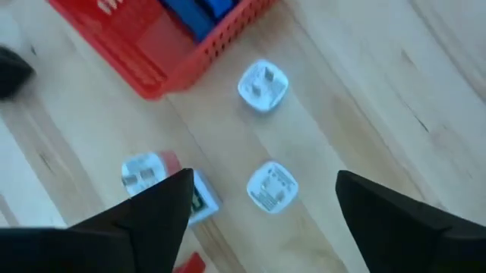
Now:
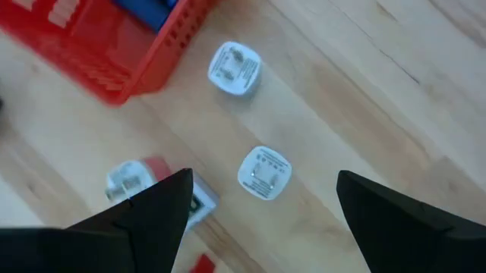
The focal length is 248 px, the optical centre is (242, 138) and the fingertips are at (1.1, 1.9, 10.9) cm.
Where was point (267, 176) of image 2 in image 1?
[274, 191]
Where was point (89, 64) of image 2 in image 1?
[127, 55]
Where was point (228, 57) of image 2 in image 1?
[260, 75]
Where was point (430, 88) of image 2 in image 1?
[435, 137]
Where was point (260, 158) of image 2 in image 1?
[270, 172]
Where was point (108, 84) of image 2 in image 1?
[144, 78]
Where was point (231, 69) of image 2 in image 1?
[260, 86]
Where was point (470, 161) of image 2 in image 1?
[460, 209]
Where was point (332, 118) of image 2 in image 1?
[341, 148]
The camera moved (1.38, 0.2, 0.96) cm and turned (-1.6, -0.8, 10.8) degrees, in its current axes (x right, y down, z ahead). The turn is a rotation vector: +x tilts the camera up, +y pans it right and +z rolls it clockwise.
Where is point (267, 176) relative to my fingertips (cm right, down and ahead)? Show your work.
Match in image 1: (274, 191)
Lens distortion: small
Corrected for the turn = (274, 191) rotated by (1.6, 0.8, -10.8) degrees = (286, 177)
Shift in x = 286 − 267 = 19 px
Pixels from centre = 286 − 242 = 44 px
Depth = (focal length × move right − pixels from centre × move ahead) / shift = (248 × 1.38 − 44 × 0.96) / 19 = (342.24 − 42.24) / 19 = 300 / 19 = 15.8 cm
Right of the camera = (x − centre x) × depth / focal length = (267 − 242) × 15.8 / 248 = 1.6 cm
Down from the camera = (y − centre y) × depth / focal length = (176 − 138) × 15.8 / 248 = 2.4 cm
Offset = (right, down, depth) − fingertips = (1.6, 2.4, 15.8) − (1.1, 1.9, 10.9) = (0.5, 0.5, 4.9) cm
Between the fingers? no
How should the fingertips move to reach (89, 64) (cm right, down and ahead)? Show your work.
Match in image 1: (127, 55)
Lens distortion: small
Corrected for the turn = (127, 55) rotated by (1.6, 0.8, -10.8) degrees = (116, 71)
Shift in x = 116 − 89 = 27 px
Pixels from centre = 116 − 242 = -126 px
Depth = (focal length × move right − pixels from centre × move ahead) / shift = (248 × 1.38 − (-126) × 0.96) / 27 = (342.24 − (-120.96)) / 27 = 463.2 / 27 = 17.2 cm
Right of the camera ≈ -10.8 cm
Down from the camera ≈ -5.2 cm
Offset = (right, down, depth) − fingertips = (-10.8, -5.2, 17.2) − (1.1, 1.9, 10.9) = (-11.9, -7.1, 6.3) cm
Between the fingers? no
